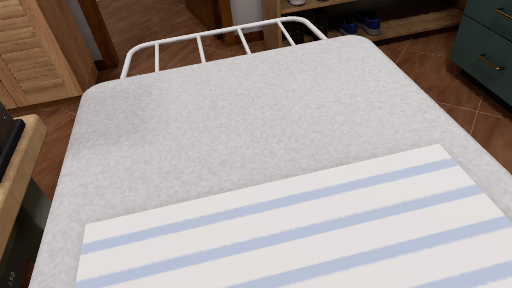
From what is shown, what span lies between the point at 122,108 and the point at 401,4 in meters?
2.52

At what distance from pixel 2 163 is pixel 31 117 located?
9.3 cm

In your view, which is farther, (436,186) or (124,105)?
(124,105)

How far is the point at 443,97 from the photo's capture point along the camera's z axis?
69.10 inches

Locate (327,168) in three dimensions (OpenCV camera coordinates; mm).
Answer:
(61, 21, 298)

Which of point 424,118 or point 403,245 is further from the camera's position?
point 424,118

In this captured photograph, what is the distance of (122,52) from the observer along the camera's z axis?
96.86 inches

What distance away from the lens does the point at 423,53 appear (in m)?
2.08

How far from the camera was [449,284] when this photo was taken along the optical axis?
0.702ft

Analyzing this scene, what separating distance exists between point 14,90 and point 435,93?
2.19 meters

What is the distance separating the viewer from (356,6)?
2.40 meters

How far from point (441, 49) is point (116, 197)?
89.04 inches

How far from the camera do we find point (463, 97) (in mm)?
1740

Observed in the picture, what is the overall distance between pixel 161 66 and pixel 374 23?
53.10 inches

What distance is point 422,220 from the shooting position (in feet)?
0.81

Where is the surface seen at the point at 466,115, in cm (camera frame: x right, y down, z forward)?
(99.0, -13.4, 164.0)

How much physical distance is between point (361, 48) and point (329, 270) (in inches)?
12.11

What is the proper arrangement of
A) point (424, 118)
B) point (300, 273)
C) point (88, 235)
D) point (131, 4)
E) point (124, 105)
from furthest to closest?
1. point (131, 4)
2. point (124, 105)
3. point (424, 118)
4. point (88, 235)
5. point (300, 273)

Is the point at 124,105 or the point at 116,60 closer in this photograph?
the point at 124,105

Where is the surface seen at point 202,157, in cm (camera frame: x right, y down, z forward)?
(-4.9, 1.2, 32.3)

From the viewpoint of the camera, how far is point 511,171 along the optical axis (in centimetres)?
137.5

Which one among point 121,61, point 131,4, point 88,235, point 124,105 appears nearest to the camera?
point 88,235

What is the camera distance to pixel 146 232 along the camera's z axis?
0.862 ft
